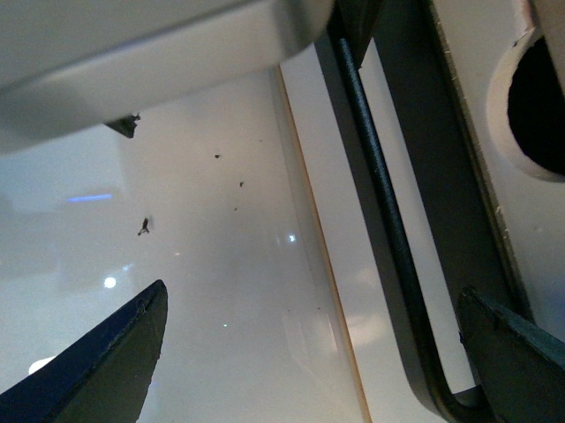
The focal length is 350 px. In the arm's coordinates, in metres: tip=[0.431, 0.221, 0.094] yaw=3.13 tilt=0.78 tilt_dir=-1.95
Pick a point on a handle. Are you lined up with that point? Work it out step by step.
Handle: at (379, 194)
Going straight down, the gripper lands at: (212, 286)
Gap right in the picture ≈ 0.018 m
Gap up in the picture ≈ 0.029 m
Picture right, in the arm's axes = (cos(yaw), sin(yaw)) = (cos(3.13), sin(3.13)) = (-1.000, 0.012)
Picture up, in the arm's axes = (-sin(yaw), cos(yaw)) = (-0.012, -1.000)
Move = gap right * picture right + gap up * picture up = 0.018 * (-1.000, 0.012) + 0.029 * (-0.012, -1.000) = (-0.018, -0.029) m
New position = tip + move = (0.431, 0.221) + (-0.018, -0.029) = (0.413, 0.192) m
Length of the move = sqrt((-0.018)^2 + (-0.029)^2) = 0.034 m
Lined up (within 0.02 m)? 0.034 >= 0.02, so no
